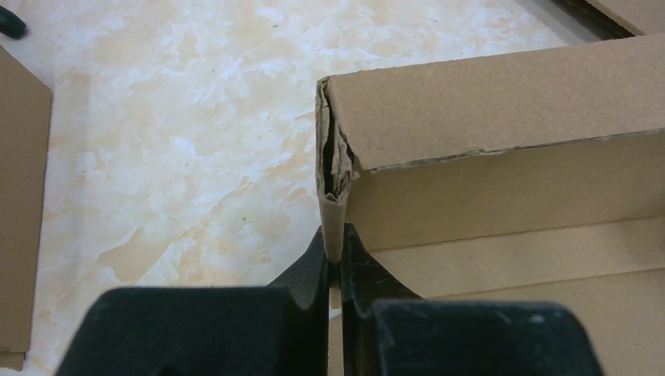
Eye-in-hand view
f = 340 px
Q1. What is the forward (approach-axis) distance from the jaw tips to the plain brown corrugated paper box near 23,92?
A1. about 10.8 cm

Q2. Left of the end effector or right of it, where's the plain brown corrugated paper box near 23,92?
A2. left

